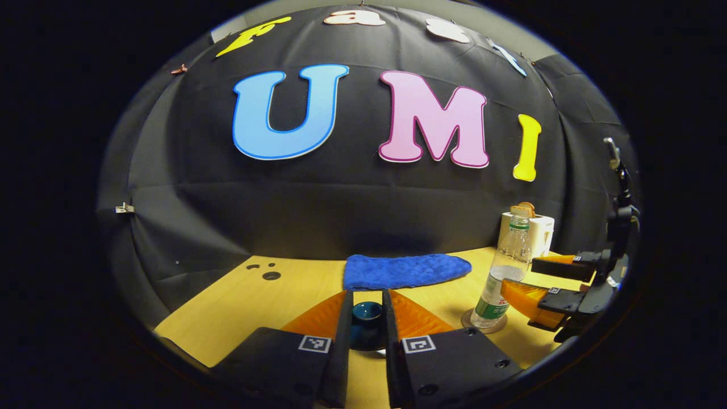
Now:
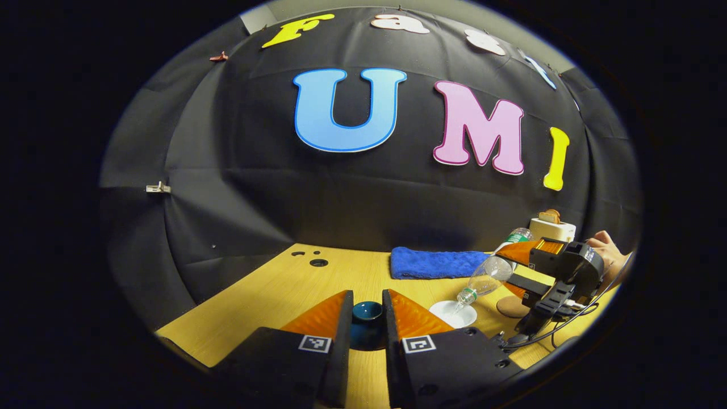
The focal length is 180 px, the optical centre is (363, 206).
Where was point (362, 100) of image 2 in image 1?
[300, 101]
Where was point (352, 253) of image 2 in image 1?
[307, 263]
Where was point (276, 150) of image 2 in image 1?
[220, 163]
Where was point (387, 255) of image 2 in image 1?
[343, 264]
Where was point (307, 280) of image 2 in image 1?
[259, 294]
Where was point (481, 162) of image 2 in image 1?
[437, 157]
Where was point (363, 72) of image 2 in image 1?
[302, 71]
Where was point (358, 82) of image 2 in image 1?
[296, 82]
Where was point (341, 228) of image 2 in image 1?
[290, 238]
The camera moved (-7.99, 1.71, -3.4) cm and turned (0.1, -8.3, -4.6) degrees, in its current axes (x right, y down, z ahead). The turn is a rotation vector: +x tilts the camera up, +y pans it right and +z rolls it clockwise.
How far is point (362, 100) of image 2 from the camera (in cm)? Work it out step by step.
In image 1: (300, 101)
Lens distortion: too large to triangulate
Depth ≈ 41.6 cm
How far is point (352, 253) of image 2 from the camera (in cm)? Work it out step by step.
In image 1: (307, 263)
Lens distortion: too large to triangulate
Depth ≈ 58.5 cm
